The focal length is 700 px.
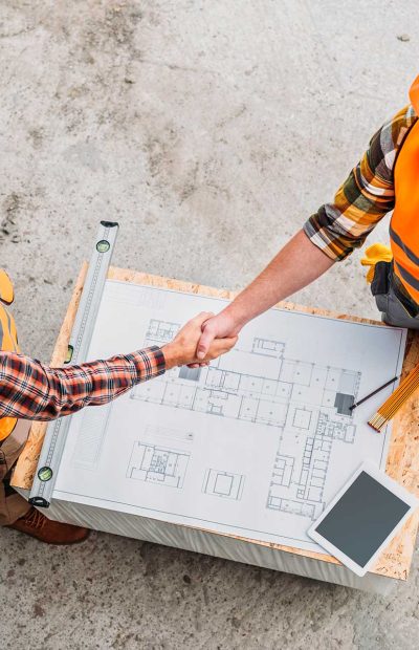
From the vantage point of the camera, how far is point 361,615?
273 centimetres

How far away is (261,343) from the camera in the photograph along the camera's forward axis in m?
2.27

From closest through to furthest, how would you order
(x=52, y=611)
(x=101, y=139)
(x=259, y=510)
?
(x=259, y=510), (x=52, y=611), (x=101, y=139)

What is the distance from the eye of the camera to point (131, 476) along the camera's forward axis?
2158mm

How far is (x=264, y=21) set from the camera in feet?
11.9

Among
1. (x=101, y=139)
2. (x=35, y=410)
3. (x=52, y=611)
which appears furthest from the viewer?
(x=101, y=139)

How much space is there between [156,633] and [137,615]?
0.32ft

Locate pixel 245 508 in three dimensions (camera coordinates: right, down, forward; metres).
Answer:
(0.11, 0.55, 2.10)

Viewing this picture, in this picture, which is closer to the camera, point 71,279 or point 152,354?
point 152,354

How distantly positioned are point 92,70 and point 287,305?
1938 millimetres

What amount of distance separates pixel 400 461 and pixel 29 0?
3.04 meters

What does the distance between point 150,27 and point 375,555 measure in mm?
2829

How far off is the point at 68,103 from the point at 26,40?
44 cm

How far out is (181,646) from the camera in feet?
8.87

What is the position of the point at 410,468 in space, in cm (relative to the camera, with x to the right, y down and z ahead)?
(60, 43, 211)

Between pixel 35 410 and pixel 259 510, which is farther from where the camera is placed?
pixel 259 510

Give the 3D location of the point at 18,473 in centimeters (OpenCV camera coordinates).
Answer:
(-59, 46, 217)

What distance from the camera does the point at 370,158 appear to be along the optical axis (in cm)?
168

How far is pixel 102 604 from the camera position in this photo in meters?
2.76

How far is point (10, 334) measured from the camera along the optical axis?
220 cm

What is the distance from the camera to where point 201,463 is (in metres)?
2.16

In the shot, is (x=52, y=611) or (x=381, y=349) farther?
(x=52, y=611)

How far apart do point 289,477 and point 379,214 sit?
0.83 meters
